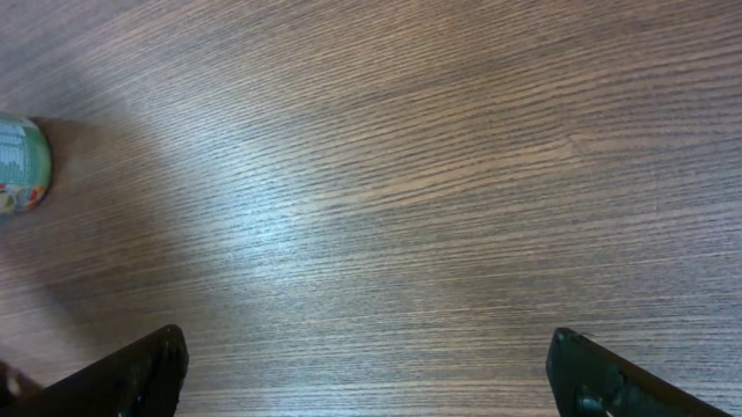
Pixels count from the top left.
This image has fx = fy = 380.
> Tell me how far the end effector's fingertips are from the green jar at (24, 146). Report lengths in mm. Answer in JSON.
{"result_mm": 263}
